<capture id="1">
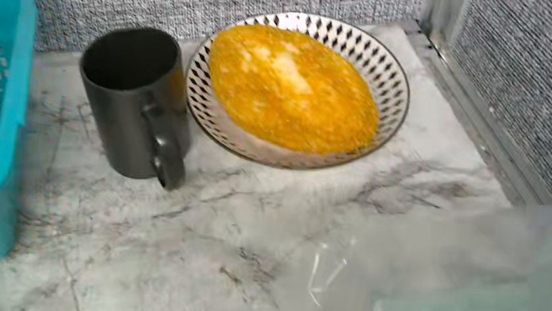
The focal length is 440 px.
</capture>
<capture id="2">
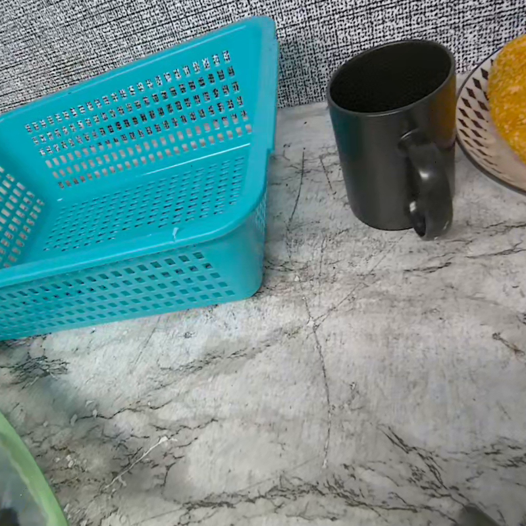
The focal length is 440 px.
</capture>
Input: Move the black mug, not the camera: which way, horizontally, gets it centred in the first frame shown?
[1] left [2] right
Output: 2
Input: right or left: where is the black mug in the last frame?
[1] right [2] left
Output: 1
